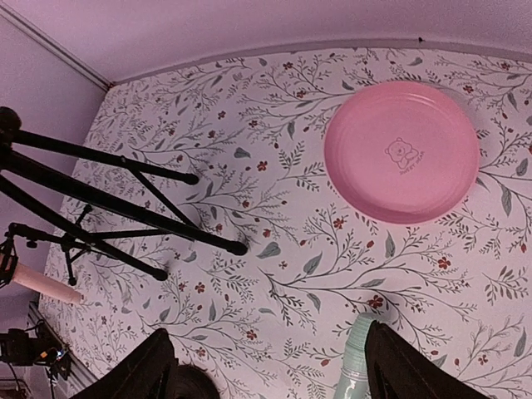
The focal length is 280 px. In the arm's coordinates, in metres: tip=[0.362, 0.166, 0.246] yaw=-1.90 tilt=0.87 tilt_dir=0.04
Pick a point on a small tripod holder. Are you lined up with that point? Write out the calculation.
Small tripod holder: pixel (21, 165)
Where the gripper would land if lowered straight down: (353, 307)
Offset right in the picture ≈ -0.198 m
Offset up in the picture ≈ 0.103 m
Picture right, in the arm's axes = (cos(yaw), sin(yaw)) = (cos(-1.90), sin(-1.90)) = (-0.323, -0.946)
Picture up, in the arm's axes = (-sin(yaw), cos(yaw)) = (0.946, -0.323)
Move = offset right × picture right + offset up × picture up = -0.198 × (-0.323, -0.946) + 0.103 × (0.946, -0.323) = (0.161, 0.154) m
Target = tip + move = (0.362, 0.166) + (0.161, 0.154) = (0.523, 0.320) m
Length of the move = √(0.161² + 0.154²) = 0.223 m
Lined up (within 0.02 m)? 0.223 ≥ 0.02, so no
